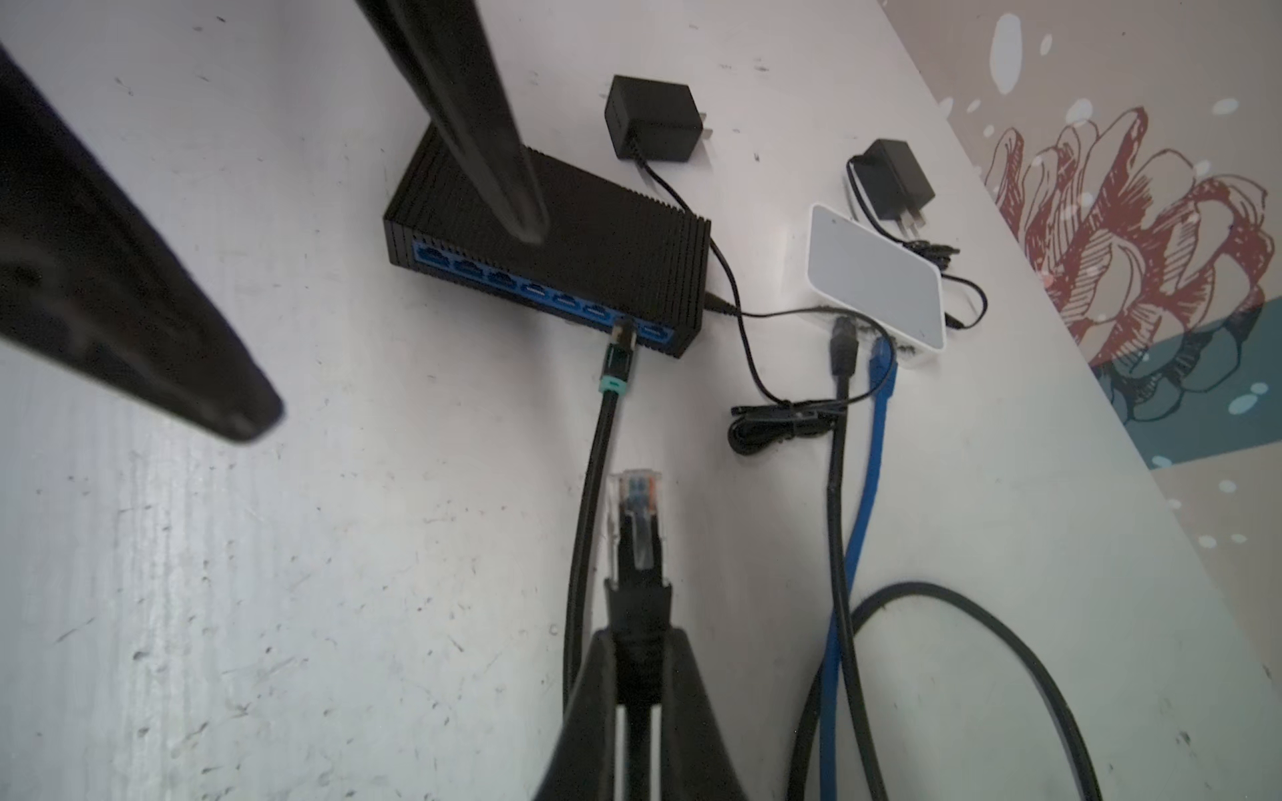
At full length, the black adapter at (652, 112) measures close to 5.9 centimetres.
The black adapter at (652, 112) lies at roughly 25.7 centimetres from the camera.
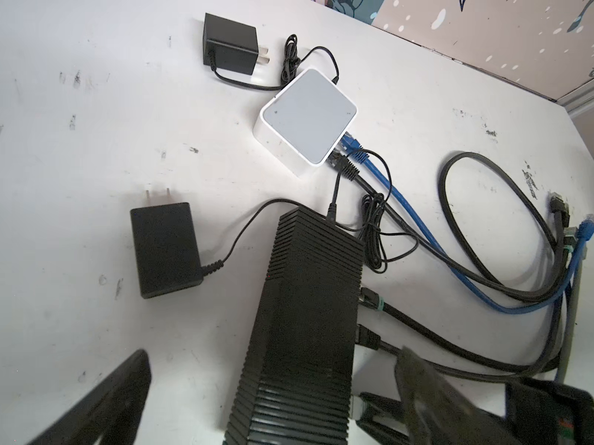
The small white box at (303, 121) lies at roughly 22.8 centimetres from the camera.
